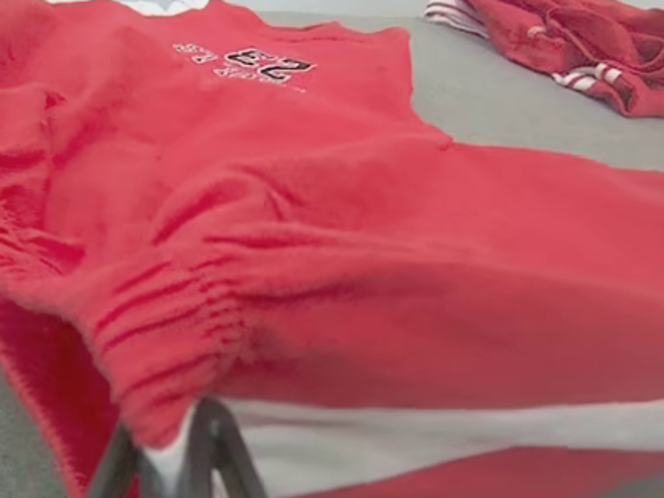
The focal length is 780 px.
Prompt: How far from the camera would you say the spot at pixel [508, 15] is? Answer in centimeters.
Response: ~52.6 cm

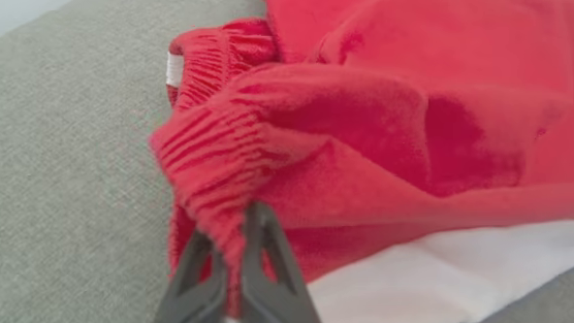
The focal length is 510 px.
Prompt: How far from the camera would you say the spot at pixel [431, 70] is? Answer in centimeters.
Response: ~18.6 cm

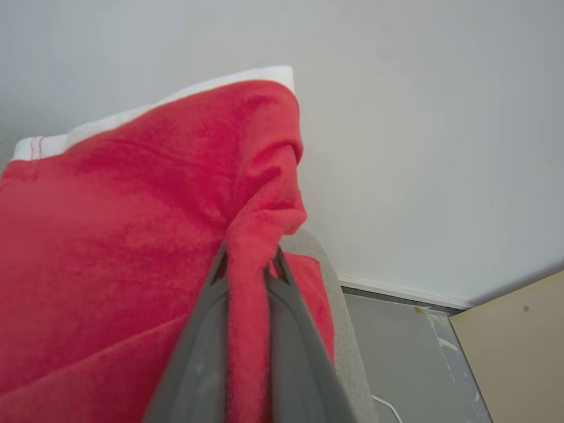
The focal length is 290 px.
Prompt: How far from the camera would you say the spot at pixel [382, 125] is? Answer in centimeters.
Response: ~40.0 cm

